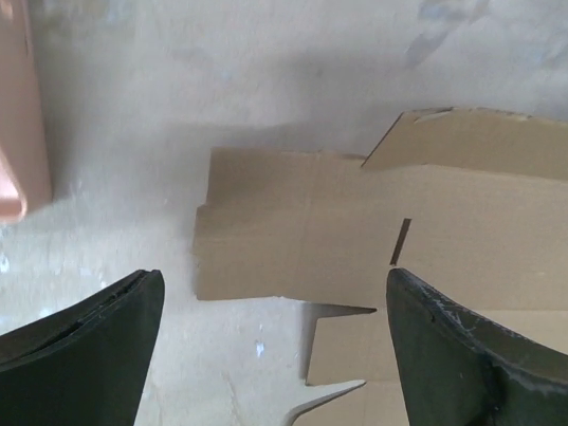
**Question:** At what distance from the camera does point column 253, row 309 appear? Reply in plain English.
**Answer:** From where the picture was taken, point column 253, row 309 is about 9.9in away.

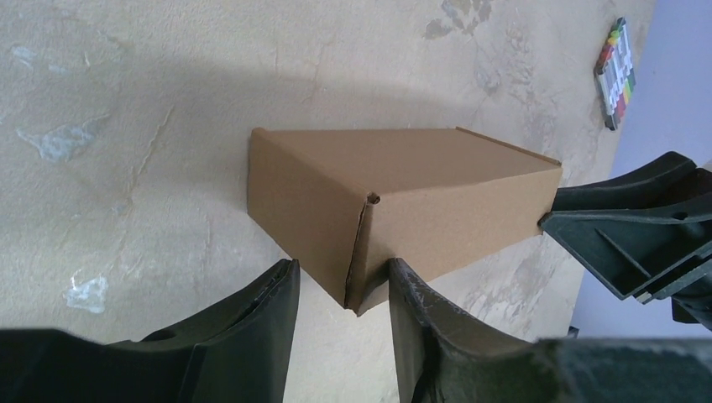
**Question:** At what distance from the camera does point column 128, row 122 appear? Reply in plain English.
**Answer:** From where the picture was taken, point column 128, row 122 is about 6.3in away.

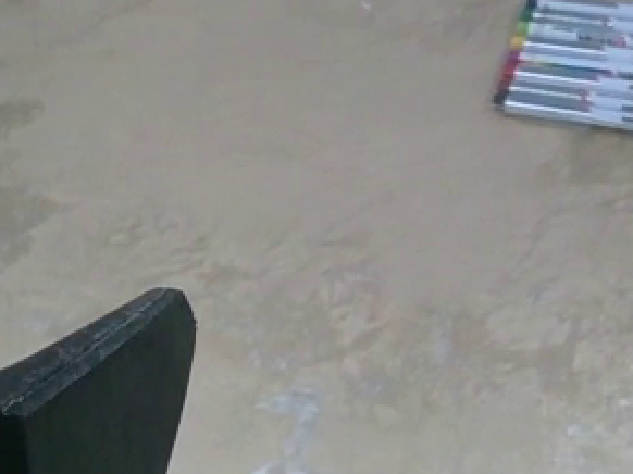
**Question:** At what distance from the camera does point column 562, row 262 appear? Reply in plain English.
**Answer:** From where the picture was taken, point column 562, row 262 is about 19.2in away.

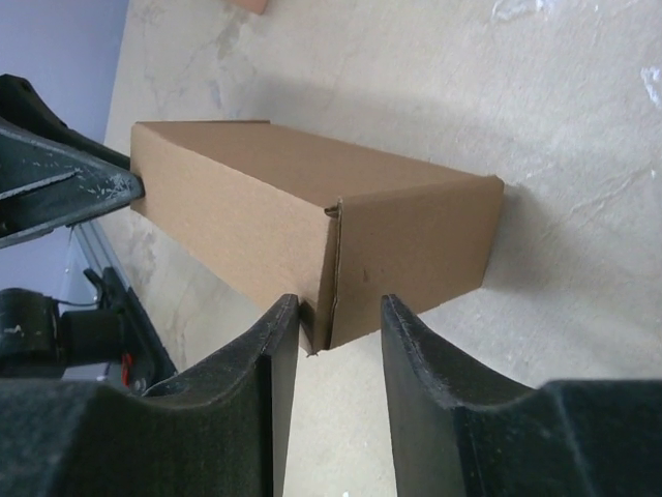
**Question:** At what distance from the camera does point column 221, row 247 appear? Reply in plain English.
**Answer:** From where the picture was taken, point column 221, row 247 is about 7.2in away.

